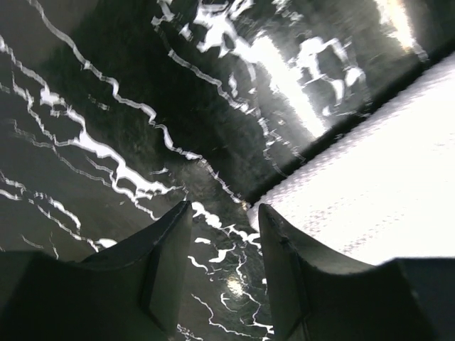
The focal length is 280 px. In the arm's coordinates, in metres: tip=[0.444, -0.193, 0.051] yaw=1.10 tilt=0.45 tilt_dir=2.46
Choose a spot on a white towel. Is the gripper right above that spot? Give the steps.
White towel: at (373, 198)
Going straight down, the gripper lands at: (220, 179)
Gap right in the image ≈ 0.111 m
Gap up in the image ≈ -0.019 m
Image right, in the arm's axes = (cos(yaw), sin(yaw)) = (cos(1.10), sin(1.10)) = (0.454, 0.891)
Image up, in the arm's axes = (-sin(yaw), cos(yaw)) = (-0.891, 0.454)
Move = gap right × image right + gap up × image up = 0.111 × (0.454, 0.891) + (-0.019) × (-0.891, 0.454) = (0.067, 0.090) m
Target = tip + move = (0.444, -0.193) + (0.067, 0.090) = (0.511, -0.103) m
Distance to move = √(0.067² + 0.090²) = 0.112 m
Lined up (within 0.02 m)? 0.112 ≥ 0.02, so no
